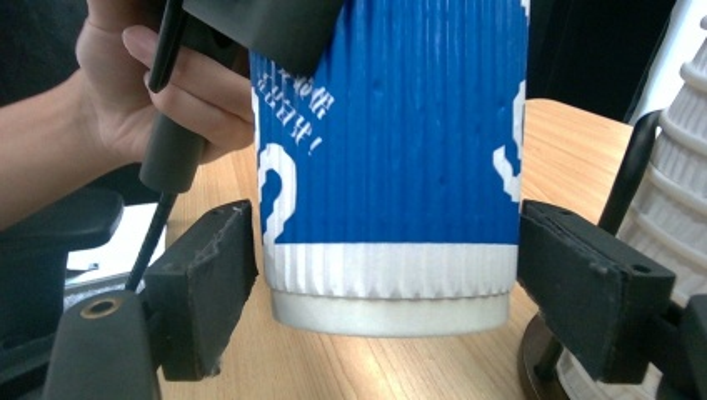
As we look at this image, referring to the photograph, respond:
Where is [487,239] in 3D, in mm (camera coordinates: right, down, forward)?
(27, 8, 73)

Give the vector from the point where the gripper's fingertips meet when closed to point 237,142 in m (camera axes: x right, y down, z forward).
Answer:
(-0.063, -0.033, 0.058)

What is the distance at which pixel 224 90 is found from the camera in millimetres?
149

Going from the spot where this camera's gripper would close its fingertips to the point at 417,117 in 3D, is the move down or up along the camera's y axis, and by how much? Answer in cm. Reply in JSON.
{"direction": "up", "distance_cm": 2.2}

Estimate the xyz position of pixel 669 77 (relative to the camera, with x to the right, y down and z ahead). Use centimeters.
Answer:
(131.4, -50.7, 149.5)

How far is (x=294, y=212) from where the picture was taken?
73mm

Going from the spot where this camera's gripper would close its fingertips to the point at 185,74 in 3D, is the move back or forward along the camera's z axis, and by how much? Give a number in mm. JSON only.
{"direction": "forward", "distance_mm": 30}

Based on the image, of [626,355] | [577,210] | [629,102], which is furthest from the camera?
[629,102]

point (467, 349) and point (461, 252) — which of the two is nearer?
point (461, 252)

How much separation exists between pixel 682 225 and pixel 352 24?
117 millimetres

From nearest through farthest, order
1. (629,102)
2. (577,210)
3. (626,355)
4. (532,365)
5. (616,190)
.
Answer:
1. (626,355)
2. (616,190)
3. (532,365)
4. (577,210)
5. (629,102)

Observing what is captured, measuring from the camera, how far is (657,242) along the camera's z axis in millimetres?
118

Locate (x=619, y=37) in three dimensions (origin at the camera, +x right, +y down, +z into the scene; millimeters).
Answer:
(898, -546, 1211)

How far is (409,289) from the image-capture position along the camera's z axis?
2.71 inches

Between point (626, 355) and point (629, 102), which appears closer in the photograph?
point (626, 355)

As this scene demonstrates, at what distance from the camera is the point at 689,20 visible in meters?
1.393

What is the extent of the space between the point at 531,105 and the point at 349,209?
0.616 m

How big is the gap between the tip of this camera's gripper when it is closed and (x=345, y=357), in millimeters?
112

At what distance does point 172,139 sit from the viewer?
161mm

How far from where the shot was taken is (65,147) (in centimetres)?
19.0

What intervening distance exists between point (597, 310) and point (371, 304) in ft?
0.136

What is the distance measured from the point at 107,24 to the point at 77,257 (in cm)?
144.3

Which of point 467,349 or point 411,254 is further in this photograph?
point 467,349

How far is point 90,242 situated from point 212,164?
13.4 centimetres

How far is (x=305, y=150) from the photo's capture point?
71mm

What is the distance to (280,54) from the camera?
0.066m
